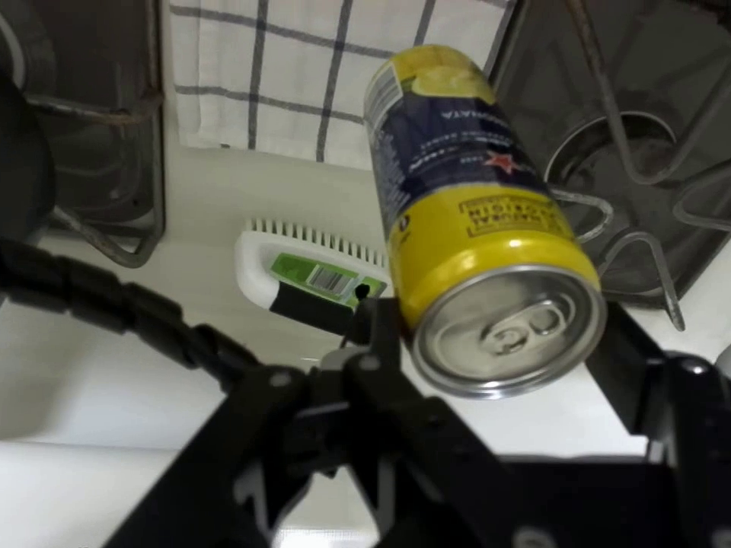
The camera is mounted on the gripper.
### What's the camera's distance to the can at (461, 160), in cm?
15.7 centimeters.

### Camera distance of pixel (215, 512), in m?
0.083 meters.

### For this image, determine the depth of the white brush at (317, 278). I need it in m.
0.358 meters.

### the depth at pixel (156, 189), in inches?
13.4 inches.

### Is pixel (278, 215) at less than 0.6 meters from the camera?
Yes.

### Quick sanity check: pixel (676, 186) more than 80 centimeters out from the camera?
No.

